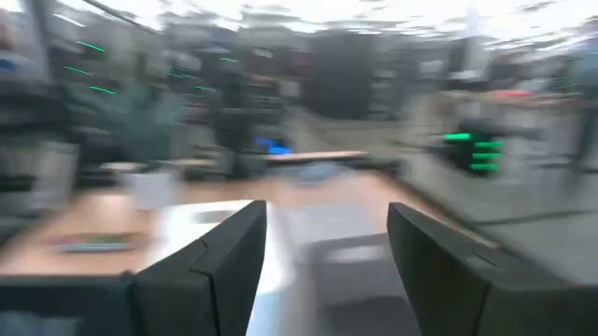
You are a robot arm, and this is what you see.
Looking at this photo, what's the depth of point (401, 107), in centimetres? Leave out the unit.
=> 413.3
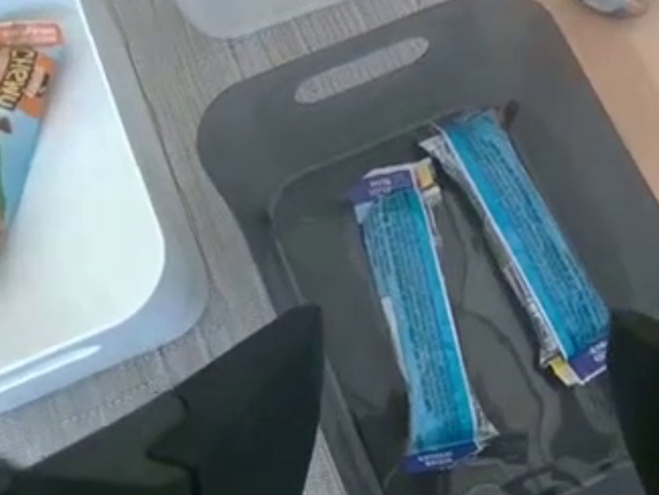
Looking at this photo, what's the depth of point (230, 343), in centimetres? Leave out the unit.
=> 30.3
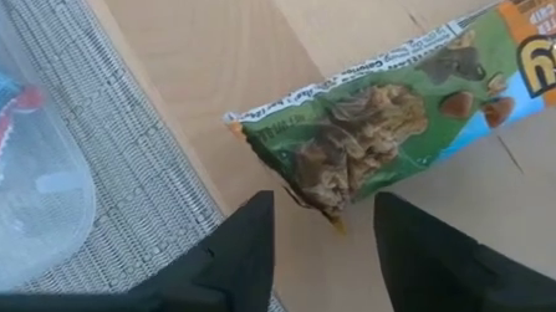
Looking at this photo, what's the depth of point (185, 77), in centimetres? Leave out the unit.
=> 13.1
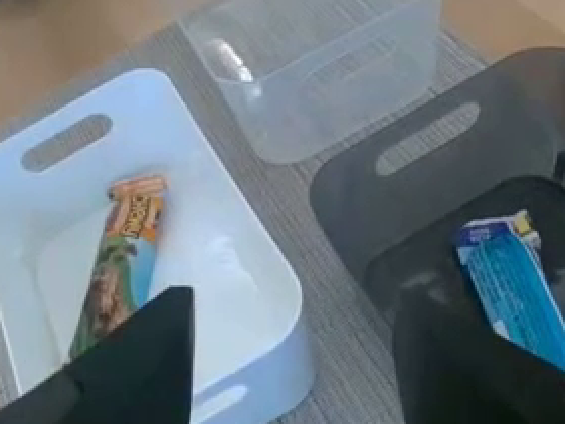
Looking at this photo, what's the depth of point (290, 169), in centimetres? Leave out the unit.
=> 40.7
